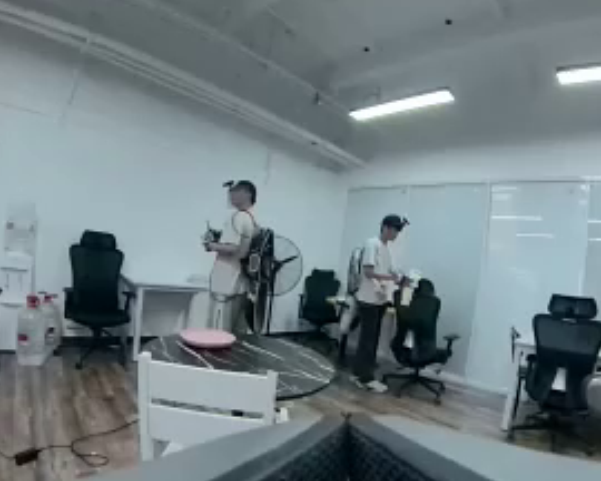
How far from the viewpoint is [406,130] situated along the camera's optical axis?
4.36 m

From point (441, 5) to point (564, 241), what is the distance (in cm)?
264.0

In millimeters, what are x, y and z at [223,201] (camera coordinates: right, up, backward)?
(-917, 465, -3989)

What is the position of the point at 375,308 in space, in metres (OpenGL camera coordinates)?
(0.710, -0.655, -3.121)

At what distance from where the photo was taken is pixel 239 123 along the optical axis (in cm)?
409.3

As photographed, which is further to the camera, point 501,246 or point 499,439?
point 501,246

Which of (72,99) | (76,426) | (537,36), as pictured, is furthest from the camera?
(72,99)

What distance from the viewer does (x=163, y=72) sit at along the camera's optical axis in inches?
116.46

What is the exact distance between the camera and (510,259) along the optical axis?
3.16 m

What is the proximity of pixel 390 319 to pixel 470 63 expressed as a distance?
318.8 centimetres

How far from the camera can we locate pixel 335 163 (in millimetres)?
5159

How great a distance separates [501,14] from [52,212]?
452.4 centimetres

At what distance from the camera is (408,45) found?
3261mm

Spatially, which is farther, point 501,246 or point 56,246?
point 501,246

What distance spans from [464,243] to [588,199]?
142.8 cm

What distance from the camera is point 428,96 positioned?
9.232 feet

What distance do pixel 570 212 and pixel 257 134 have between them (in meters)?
3.76

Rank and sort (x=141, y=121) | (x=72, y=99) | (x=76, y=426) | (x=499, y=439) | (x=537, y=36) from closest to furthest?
(x=76, y=426)
(x=499, y=439)
(x=537, y=36)
(x=72, y=99)
(x=141, y=121)

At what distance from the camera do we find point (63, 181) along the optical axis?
2.85m

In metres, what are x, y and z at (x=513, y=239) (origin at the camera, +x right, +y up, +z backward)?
(2.264, 0.026, -3.171)

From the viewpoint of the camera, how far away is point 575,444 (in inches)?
68.54

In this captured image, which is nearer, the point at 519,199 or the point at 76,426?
the point at 76,426

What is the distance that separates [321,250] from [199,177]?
6.872ft
